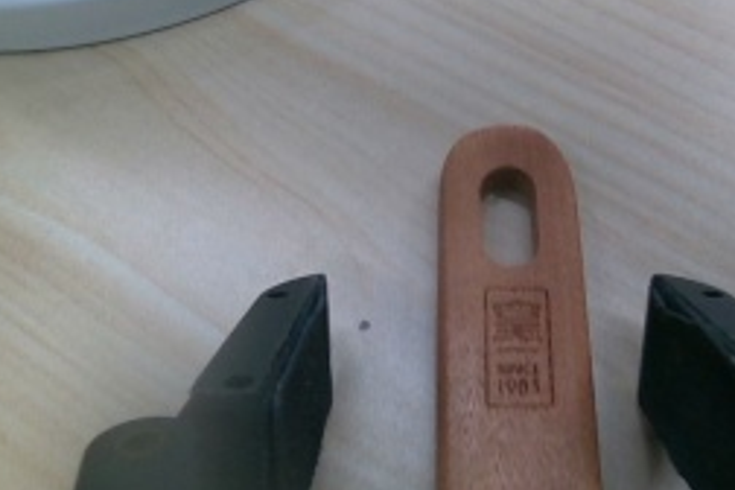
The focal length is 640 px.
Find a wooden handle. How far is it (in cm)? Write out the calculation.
Position in the image: (514, 403)
Opposite edges: (441, 380), (590, 380)
Size in pixels = 590 - 441 = 149 px
Physical size ~ 2.3 cm
Distance = focal length * physical size / size in pixels = 640 * 2.3 / 149 = 9.9 cm
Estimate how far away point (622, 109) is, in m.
0.131
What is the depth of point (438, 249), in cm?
11.8
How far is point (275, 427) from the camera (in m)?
0.066
